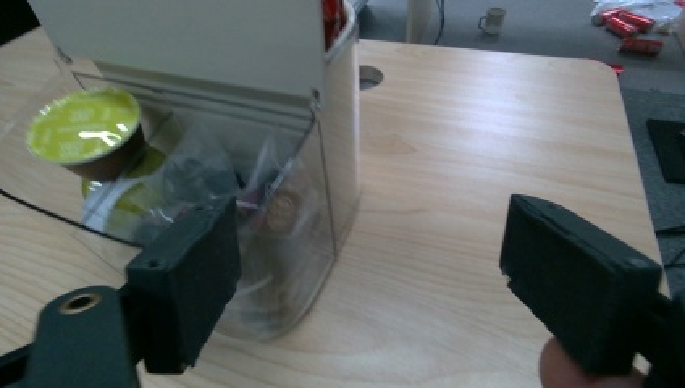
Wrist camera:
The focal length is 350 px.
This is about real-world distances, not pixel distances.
point-to-point distance the point at (113, 115)–the point at (472, 264) = 8.8 inches
viewer distance to the green-topped capsule near (83, 122) = 6.7 inches
distance from camera to the point at (472, 264) = 9.0 inches
the green-topped capsule near (83, 122) distance from the point at (456, 160) = 9.9 inches
the point at (504, 41) camera depth = 65.0 inches
camera depth of the point at (113, 115) = 6.8 inches
range to the point at (44, 151) = 6.3 inches
